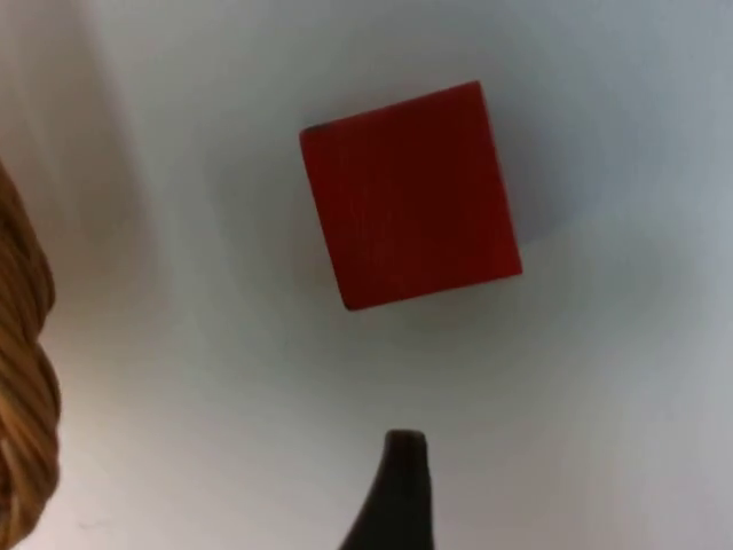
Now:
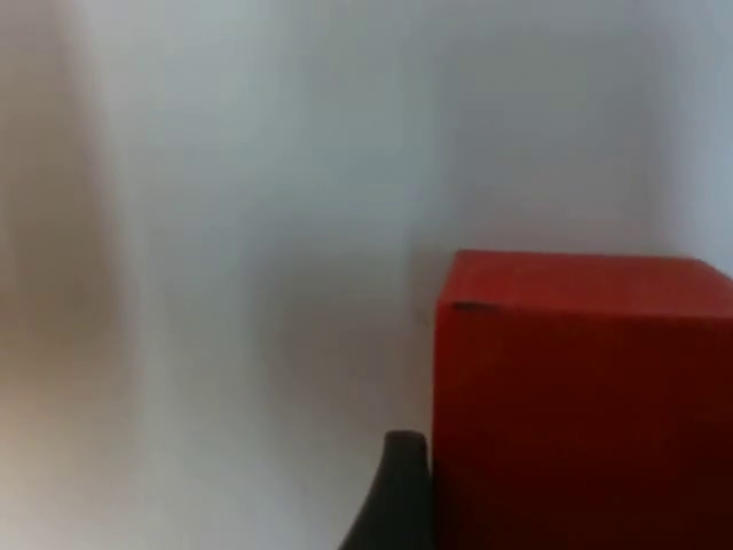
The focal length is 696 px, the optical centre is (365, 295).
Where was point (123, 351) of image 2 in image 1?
[146, 215]
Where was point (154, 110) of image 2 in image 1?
[142, 42]
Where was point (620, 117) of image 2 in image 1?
out of view
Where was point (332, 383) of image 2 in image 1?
[288, 208]
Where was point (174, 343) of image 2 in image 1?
[179, 202]
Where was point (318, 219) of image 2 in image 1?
[260, 94]
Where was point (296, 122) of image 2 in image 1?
[234, 30]
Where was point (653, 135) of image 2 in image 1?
out of view
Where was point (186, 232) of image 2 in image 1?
[175, 121]
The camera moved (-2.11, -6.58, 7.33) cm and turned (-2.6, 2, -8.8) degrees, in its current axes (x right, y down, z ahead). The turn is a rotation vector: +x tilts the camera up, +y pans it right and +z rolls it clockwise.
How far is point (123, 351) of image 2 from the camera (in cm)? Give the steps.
Same point in image 1: (146, 215)
Lens distortion: small
Without the rotation = (146, 215) rotated by (2.6, -2, 8.8) degrees = (135, 147)
Shift in y = 147 − 351 = -204 px
Pixels from centre = 147 − 295 = -148 px
Depth = (focal length × move down − pixels from centre × move ahead) ÷ shift = (696 × (-6.58) − (-148) × 7.33) ÷ (-204) = (-4579.68 − (-1084.84)) ÷ (-204) = -3494.84 ÷ (-204) = 17.1 cm
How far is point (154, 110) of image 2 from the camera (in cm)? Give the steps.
Same point in image 1: (142, 42)
Lens distortion: small
Without the rotation = (142, 42) rotated by (2.6, -2, 8.8) degrees = (156, -32)
Shift in y = -32 − 110 = -142 px
Pixels from centre = -32 − 295 = -327 px
Depth = (focal length × move down − pixels from centre × move ahead) ÷ shift = (696 × (-6.58) − (-327) × 7.33) ÷ (-142) = (-4579.68 − (-2396.91)) ÷ (-142) = -2182.77 ÷ (-142) = 15.4 cm
